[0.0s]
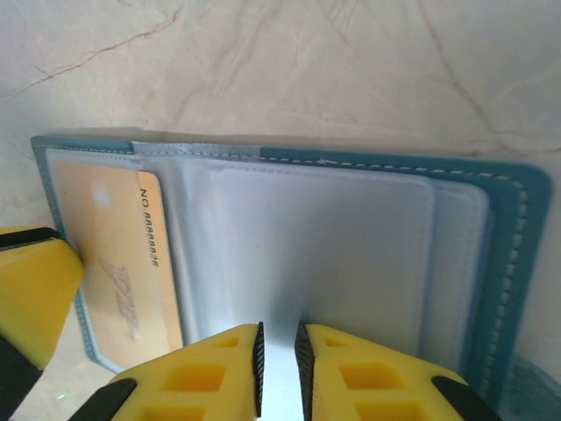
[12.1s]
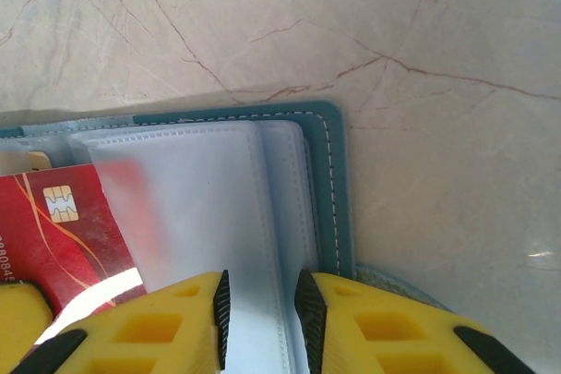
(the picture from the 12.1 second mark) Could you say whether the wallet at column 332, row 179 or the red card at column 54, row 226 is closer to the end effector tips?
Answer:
Closest is the wallet.
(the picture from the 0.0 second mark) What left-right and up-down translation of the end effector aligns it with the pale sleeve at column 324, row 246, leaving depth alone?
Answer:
Slide 0.011 metres to the right and 0.027 metres up.
